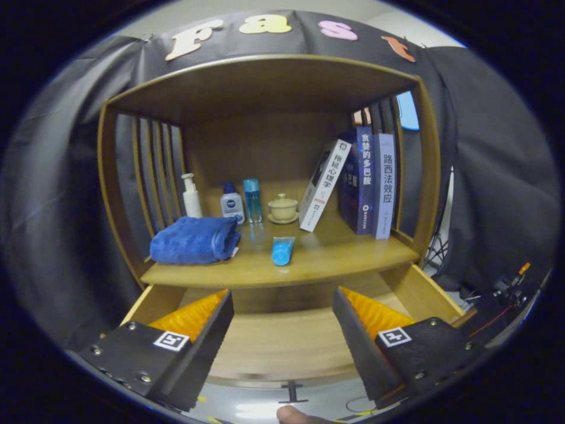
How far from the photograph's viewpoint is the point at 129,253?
24.5 cm

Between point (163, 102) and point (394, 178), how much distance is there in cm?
49.9

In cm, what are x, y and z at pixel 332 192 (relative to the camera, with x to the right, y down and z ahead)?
(15.8, -7.2, 59.2)

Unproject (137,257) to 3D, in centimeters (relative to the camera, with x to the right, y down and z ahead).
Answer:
(-26.2, 9.1, 26.6)

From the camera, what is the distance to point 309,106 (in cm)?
46.4

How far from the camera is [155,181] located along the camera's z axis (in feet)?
1.17

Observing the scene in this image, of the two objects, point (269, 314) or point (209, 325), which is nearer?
point (209, 325)

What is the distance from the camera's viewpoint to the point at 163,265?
315 millimetres

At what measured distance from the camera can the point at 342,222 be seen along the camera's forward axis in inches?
19.59

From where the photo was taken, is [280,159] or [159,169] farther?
[280,159]

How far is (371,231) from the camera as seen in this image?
1.312 ft

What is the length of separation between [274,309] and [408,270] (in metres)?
0.28

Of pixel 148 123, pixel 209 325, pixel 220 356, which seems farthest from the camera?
pixel 148 123

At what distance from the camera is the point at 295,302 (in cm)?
36.5

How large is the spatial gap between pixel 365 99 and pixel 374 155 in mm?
189

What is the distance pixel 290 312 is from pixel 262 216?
333 mm

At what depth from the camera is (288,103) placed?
438mm
